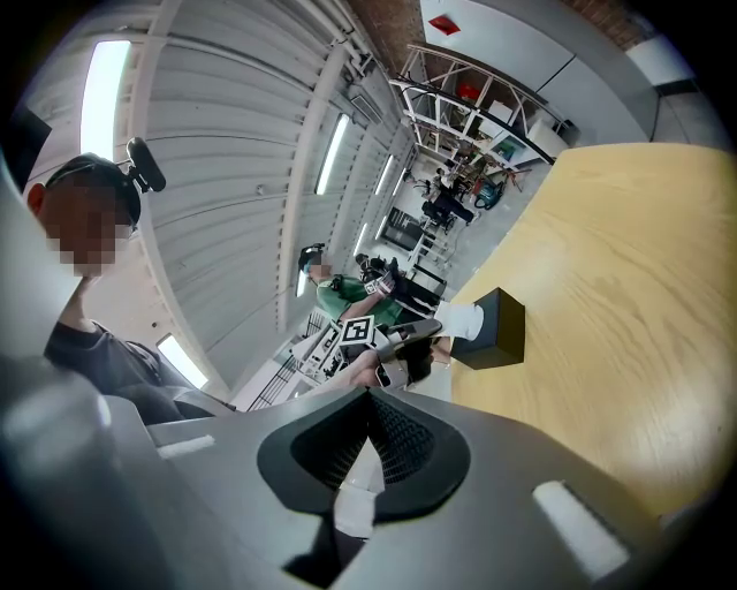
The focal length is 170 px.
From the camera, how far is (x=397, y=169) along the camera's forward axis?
426.3 centimetres

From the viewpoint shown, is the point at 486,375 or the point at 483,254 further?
the point at 483,254

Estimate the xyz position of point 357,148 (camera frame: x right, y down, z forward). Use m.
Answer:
(-0.234, -3.175, 2.967)

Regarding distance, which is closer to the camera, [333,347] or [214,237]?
[214,237]

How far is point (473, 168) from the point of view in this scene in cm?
311.2

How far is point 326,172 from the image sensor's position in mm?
2154

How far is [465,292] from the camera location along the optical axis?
20.43 inches

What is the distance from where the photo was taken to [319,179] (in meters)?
2.155

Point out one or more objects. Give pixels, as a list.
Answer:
- headset (136, 161)

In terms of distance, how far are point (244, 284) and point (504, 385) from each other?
301.8cm

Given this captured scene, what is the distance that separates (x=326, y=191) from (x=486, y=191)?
2886 mm

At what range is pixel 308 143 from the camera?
175.3cm

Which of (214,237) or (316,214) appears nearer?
(214,237)

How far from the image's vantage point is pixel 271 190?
1889 mm

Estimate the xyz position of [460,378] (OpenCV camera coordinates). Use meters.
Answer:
(0.202, 0.175, 0.340)

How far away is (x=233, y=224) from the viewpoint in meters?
1.645

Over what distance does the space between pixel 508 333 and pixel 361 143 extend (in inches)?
171.44

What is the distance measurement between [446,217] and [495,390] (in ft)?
17.963
